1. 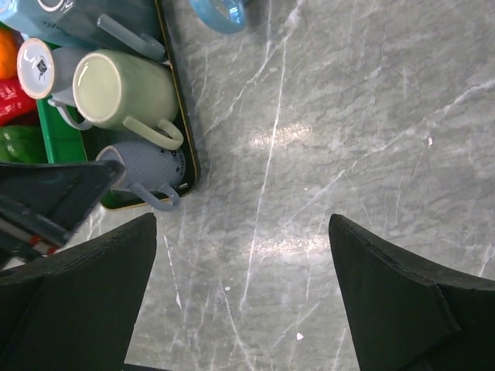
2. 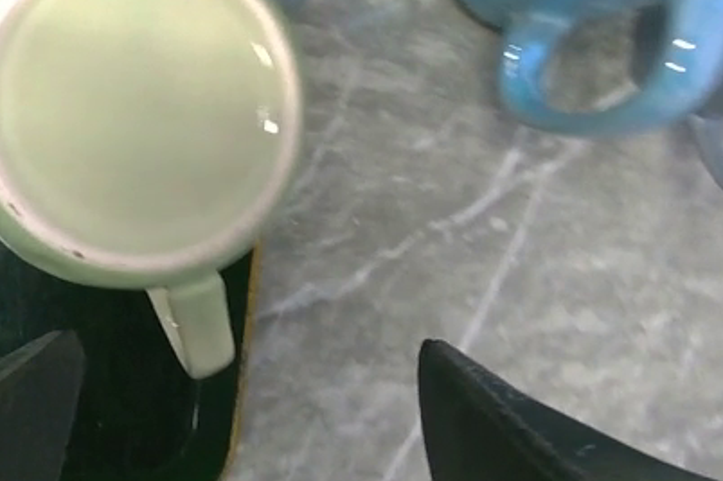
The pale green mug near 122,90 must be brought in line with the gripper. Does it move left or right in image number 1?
right
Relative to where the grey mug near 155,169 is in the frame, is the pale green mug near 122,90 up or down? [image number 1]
up
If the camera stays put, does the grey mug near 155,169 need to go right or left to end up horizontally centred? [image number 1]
right
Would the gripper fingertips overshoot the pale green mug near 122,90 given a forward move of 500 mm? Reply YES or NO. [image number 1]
YES
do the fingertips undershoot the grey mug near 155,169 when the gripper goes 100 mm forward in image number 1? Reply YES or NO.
YES
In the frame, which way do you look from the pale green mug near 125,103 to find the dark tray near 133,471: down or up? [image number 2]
down
